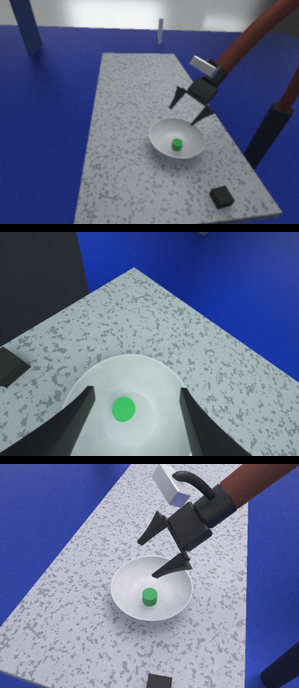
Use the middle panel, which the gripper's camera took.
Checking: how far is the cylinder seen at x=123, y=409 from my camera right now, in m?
The camera is 0.22m from the cylinder seen at x=123, y=409.
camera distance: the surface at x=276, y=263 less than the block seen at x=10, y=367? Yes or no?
no
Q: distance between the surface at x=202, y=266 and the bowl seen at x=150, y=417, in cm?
Best guess: 187cm.
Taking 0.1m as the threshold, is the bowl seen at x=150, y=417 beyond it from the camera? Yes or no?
yes
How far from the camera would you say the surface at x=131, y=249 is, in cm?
About 162cm.
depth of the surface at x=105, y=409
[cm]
It's 24cm away.
